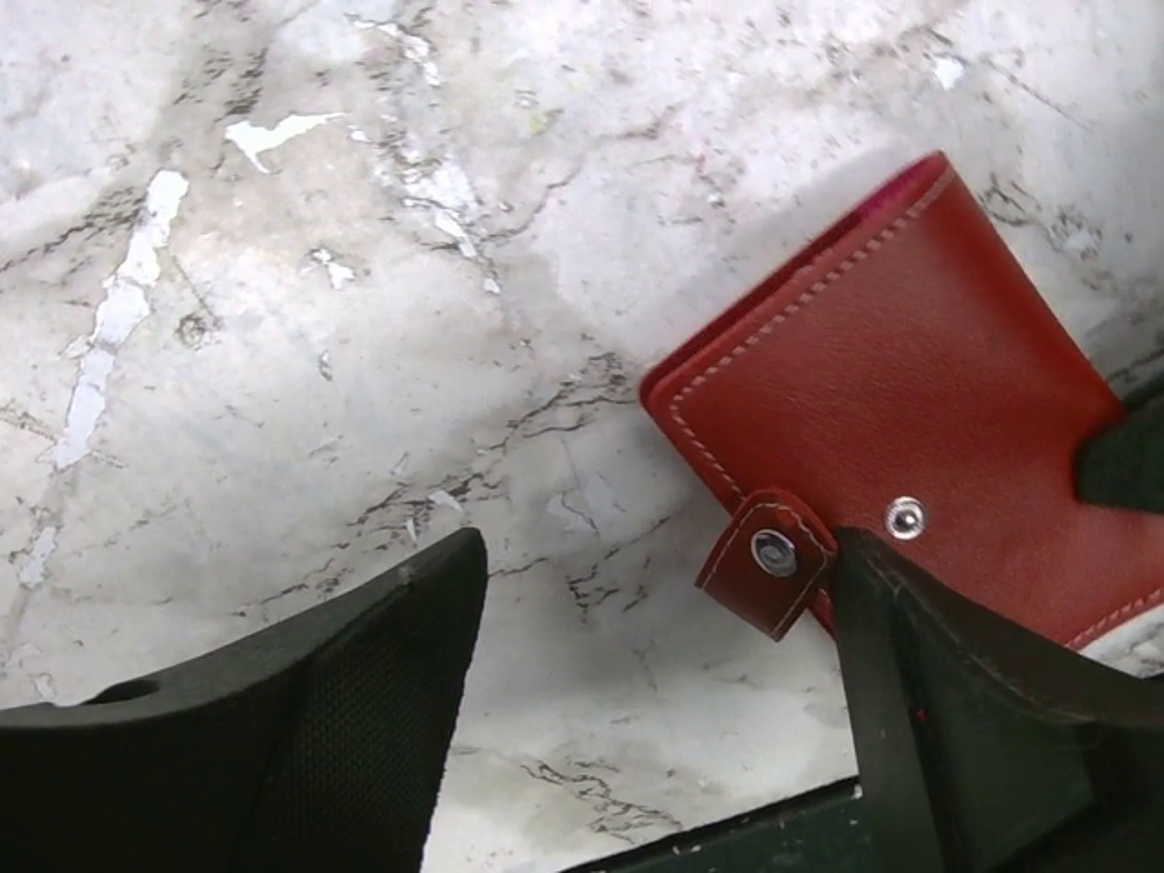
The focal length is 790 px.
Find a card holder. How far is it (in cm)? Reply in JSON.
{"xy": [883, 404], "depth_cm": 15.0}
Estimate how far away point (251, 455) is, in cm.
15.9
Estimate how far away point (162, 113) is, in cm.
14.2
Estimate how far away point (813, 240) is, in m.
0.156
